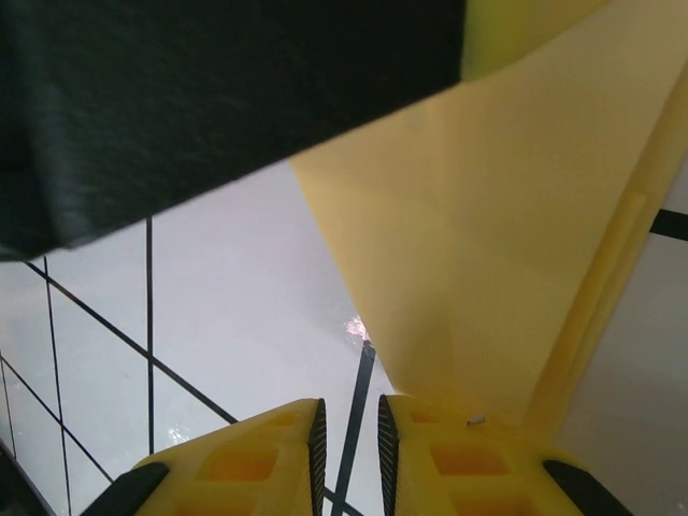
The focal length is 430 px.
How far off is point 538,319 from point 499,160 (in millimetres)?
32

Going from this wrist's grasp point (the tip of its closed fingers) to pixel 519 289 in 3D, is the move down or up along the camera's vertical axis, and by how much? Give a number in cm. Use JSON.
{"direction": "up", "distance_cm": 2.9}

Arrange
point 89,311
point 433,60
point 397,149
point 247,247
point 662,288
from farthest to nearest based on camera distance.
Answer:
1. point 89,311
2. point 247,247
3. point 397,149
4. point 662,288
5. point 433,60

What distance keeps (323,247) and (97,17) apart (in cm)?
8.4

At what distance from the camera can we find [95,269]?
191 millimetres

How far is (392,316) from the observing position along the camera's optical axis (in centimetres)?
10.2

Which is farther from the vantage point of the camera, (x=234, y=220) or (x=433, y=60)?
(x=234, y=220)

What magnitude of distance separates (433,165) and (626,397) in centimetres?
5.7

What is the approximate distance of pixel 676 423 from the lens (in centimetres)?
7.2

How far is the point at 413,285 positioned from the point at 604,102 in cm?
5.0

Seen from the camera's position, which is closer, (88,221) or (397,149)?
(88,221)

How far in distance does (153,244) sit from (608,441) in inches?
5.92

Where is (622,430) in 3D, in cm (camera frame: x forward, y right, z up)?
(7.7, 5.1, -3.1)

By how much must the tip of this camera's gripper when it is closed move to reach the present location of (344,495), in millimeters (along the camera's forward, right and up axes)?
(31, -2, -34)

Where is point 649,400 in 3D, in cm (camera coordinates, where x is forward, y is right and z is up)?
(7.4, 5.4, -2.4)

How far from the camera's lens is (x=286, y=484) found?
0.192ft

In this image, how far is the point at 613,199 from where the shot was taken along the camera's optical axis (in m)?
0.07

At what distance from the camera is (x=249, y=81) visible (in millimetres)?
31

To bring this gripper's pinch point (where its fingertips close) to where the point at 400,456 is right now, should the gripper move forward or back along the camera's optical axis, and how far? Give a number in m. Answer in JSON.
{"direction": "back", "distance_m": 0.026}

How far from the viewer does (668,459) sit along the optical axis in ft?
0.24

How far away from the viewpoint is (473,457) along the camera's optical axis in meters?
0.07

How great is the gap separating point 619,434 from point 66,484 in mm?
333

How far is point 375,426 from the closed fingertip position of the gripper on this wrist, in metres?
0.02

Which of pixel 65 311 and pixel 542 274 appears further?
pixel 65 311

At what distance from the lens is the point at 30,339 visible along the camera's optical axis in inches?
10.41

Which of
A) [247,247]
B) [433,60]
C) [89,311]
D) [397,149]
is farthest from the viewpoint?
[89,311]

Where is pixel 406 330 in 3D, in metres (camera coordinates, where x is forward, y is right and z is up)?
(0.101, 0.015, -0.016)
